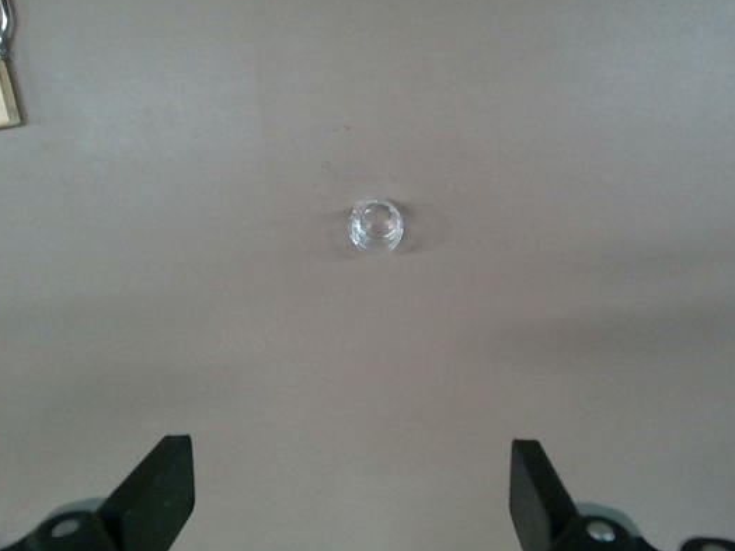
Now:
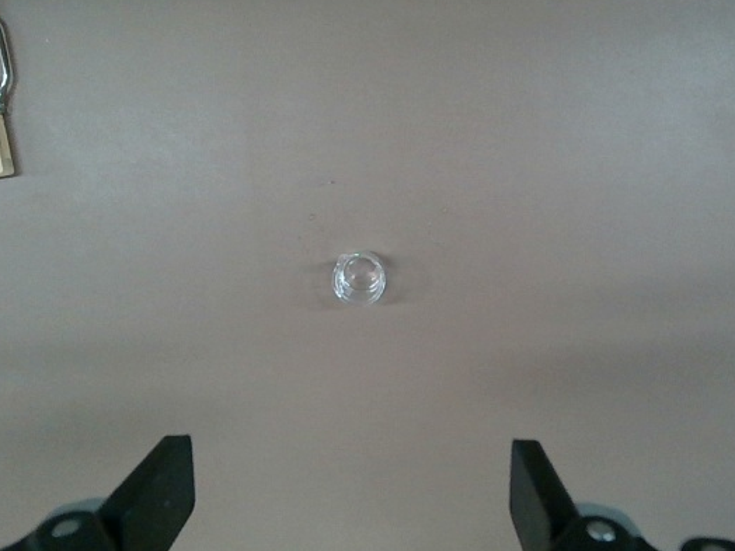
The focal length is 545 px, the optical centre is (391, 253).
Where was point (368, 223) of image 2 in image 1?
[384, 170]
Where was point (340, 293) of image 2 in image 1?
[356, 241]
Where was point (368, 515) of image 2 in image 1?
[386, 463]
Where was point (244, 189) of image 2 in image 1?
[256, 136]
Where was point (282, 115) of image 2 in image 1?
[294, 57]
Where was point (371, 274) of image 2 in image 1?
[387, 222]
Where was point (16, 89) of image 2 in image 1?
[17, 33]
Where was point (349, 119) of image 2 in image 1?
[364, 61]
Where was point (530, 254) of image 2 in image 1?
[552, 200]
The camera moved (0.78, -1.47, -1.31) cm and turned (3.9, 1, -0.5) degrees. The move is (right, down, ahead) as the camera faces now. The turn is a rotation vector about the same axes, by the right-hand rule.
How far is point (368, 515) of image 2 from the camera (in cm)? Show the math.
Match in image 1: (386, 463)
Lens distortion: small
With the camera's turn undone = (386, 463) rotated by (-3.9, -1, 0.5) degrees = (374, 507)
Parallax in y = 507 - 515 = -8 px, too small to triangulate
Estimated depth ~ 58.1 cm
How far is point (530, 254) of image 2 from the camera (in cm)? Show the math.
Match in image 1: (552, 200)
Lens distortion: small
With the camera's turn undone = (552, 200) rotated by (-3.9, -1, 0.5) degrees = (541, 239)
Parallax in y = 239 - 254 = -15 px
Pixels from centre = 239 - 253 = -14 px
Depth = (focal length * move down - pixels from centre * move ahead) / parallax = (545 * (-1.47) - (-14) * (-1.31)) / (-15) = (-801.15 - 18.34) / (-15) = -819.49 / (-15) = 54.6 cm
